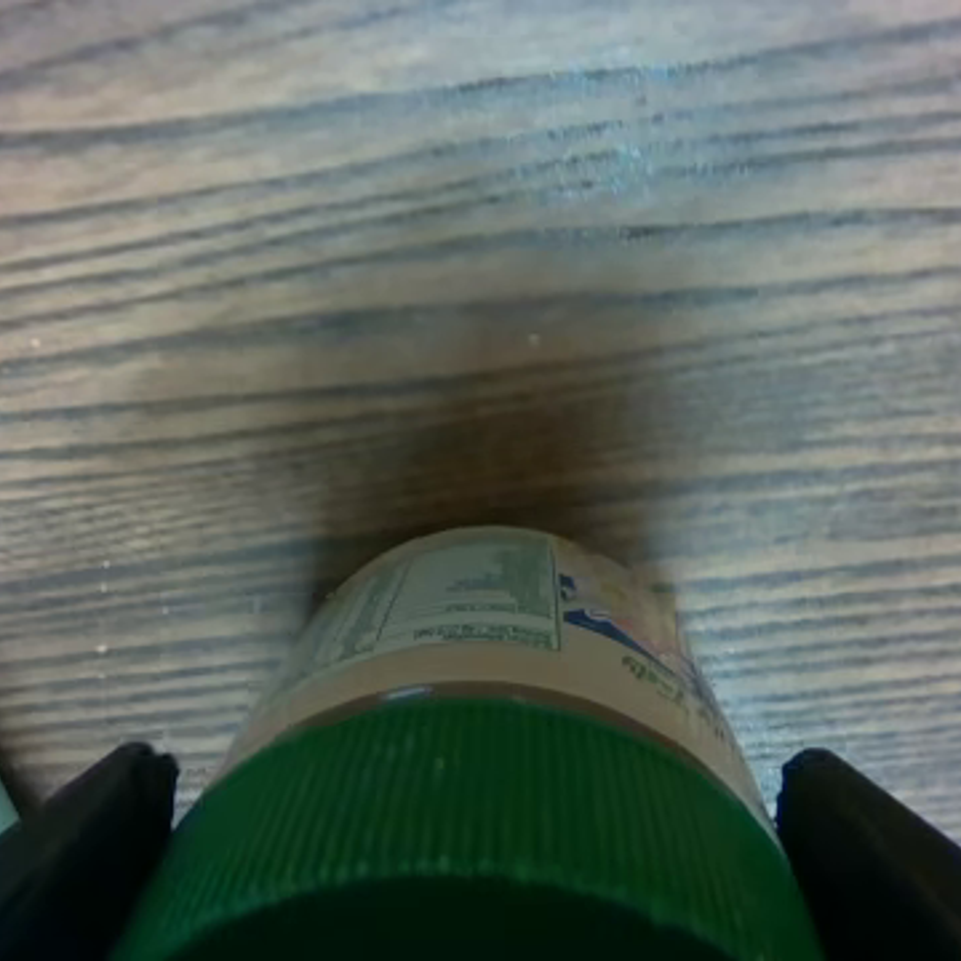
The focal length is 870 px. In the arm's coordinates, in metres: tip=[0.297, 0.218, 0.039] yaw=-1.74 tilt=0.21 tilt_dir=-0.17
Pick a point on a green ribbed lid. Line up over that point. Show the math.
Green ribbed lid: at (479, 844)
Going straight down, the gripper lands at: (497, 626)
Error right in the image ≈ -0.001 m
Error up in the image ≈ 0.014 m (as if seen from straight overhead; perspective puts the point's pixel below the landing spot)
Image right, in the arm's axes = (cos(yaw), sin(yaw)) = (cos(-1.74), sin(-1.74)) = (-0.168, -0.986)
Image up, in the arm's axes = (-sin(yaw), cos(yaw)) = (0.986, -0.168)
Move = error right × image right + error up × image up = -0.001 × (-0.168, -0.986) + 0.014 × (0.986, -0.168) = (0.014, -0.001) m
Goal = tip + move = (0.297, 0.218) + (0.014, -0.001) = (0.311, 0.217) m
Distance to move = √(0.014² + (-0.001)²) = 0.014 m
Lined up to begin with (within 0.02 m)? 0.014 < 0.02, so yes
